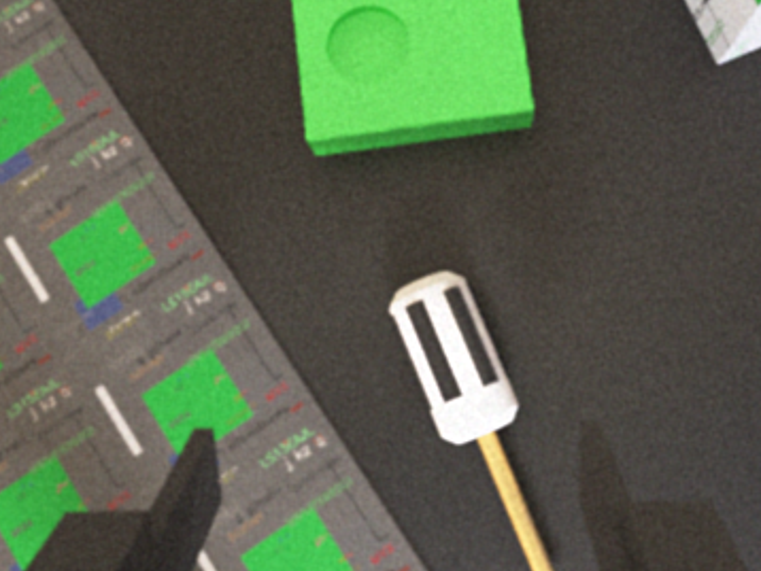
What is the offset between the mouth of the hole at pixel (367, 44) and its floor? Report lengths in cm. 0.4 cm
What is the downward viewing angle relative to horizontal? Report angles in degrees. 80°
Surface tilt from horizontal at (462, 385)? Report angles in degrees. 8°
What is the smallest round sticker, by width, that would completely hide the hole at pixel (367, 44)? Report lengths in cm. 2.3 cm
